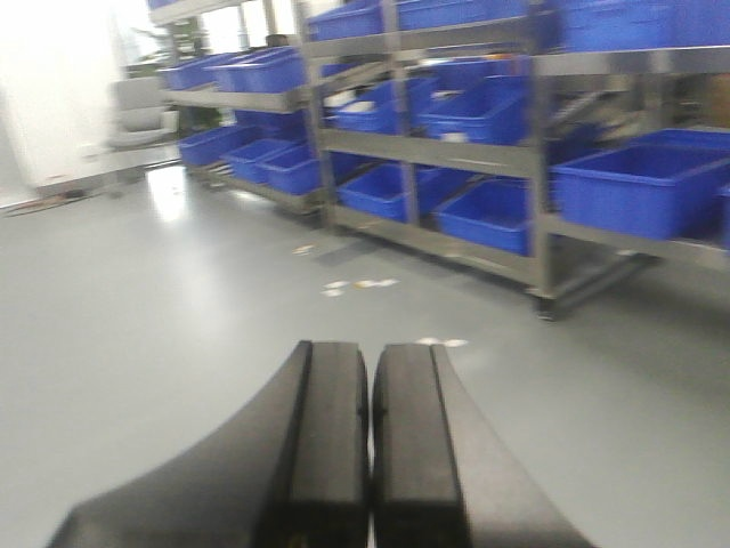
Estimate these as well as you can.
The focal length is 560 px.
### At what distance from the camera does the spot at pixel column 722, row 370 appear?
1590 millimetres

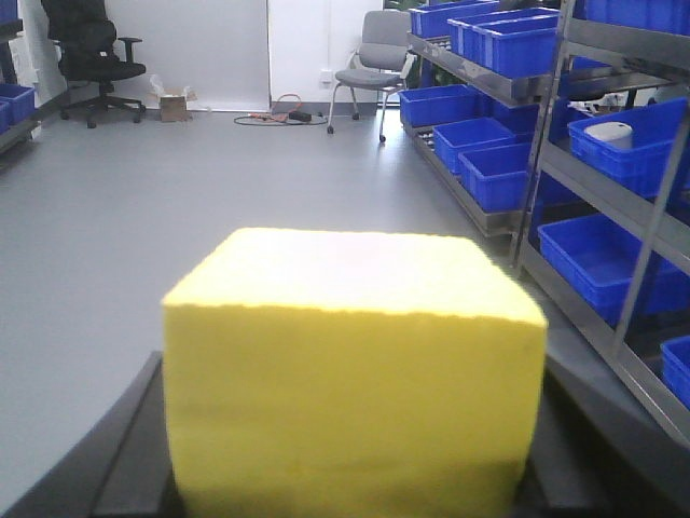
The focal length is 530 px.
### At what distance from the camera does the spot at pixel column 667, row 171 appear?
1305 millimetres

